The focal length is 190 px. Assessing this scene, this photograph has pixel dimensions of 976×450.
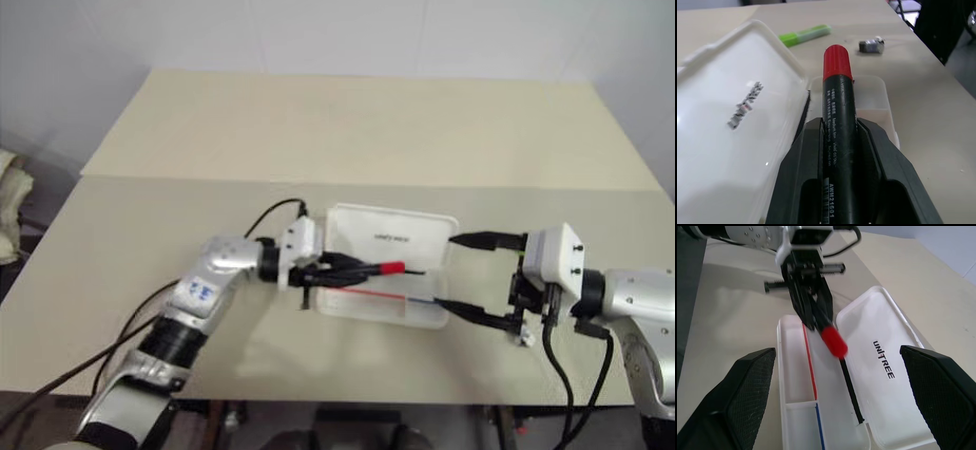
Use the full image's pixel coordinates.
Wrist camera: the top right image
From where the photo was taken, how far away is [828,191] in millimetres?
72

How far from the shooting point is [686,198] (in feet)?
0.291

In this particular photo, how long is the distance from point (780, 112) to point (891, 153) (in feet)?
0.382

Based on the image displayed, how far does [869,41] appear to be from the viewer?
297mm

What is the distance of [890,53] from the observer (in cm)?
30.9

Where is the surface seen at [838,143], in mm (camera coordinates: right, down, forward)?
(5, 13, 80)

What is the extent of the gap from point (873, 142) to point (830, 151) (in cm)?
1.9

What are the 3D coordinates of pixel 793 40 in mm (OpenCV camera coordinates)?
(-62, -134, 338)

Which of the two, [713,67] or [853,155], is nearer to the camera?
[853,155]

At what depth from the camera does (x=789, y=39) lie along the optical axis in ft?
1.098

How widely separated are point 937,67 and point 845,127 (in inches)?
9.99

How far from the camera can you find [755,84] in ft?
0.481

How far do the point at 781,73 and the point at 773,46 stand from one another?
2.9cm

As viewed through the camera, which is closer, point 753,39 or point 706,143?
point 706,143

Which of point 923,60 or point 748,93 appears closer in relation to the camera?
point 748,93

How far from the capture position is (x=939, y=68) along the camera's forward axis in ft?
0.878

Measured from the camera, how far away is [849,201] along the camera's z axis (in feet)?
0.225
